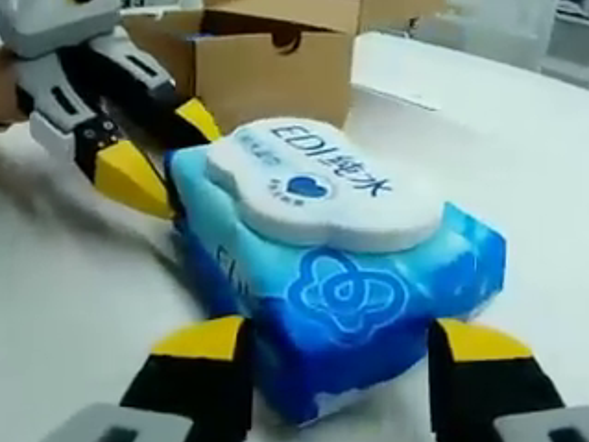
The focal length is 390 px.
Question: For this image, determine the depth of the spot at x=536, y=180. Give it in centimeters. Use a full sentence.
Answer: From the lens, the spot at x=536, y=180 is about 29.1 cm away.

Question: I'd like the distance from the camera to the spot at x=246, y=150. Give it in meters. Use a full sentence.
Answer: The spot at x=246, y=150 has a depth from the camera of 0.163 m.

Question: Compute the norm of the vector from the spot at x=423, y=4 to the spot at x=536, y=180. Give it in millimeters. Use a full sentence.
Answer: The Euclidean distance from the spot at x=423, y=4 to the spot at x=536, y=180 measures 211 mm.

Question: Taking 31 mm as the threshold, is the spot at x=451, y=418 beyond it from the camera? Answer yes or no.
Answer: Yes.

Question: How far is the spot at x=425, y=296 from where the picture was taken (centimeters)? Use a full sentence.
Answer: The spot at x=425, y=296 is at a depth of 11.7 cm.

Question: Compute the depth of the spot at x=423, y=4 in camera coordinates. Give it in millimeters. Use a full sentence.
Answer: The spot at x=423, y=4 has a depth from the camera of 336 mm.

